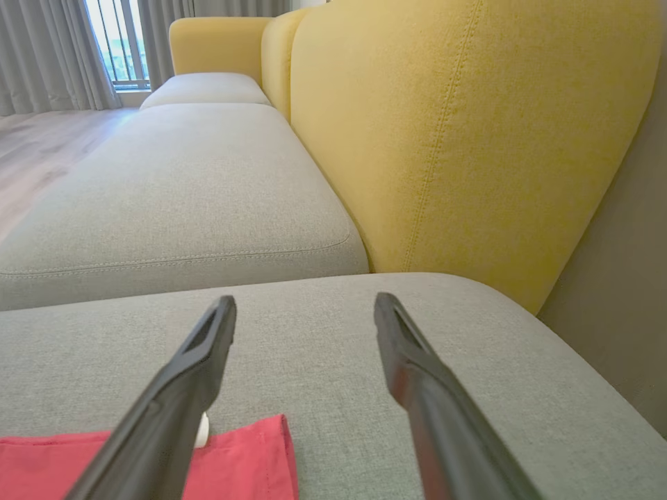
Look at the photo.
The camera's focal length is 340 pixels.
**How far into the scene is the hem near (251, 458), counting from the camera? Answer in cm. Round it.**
18cm.

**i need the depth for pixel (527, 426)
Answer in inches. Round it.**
9in.

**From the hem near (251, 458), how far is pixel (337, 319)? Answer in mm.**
146mm.

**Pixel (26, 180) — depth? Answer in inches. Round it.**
59in.

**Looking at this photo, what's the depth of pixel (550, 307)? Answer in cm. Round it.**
61cm.

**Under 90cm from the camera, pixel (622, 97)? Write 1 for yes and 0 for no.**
1

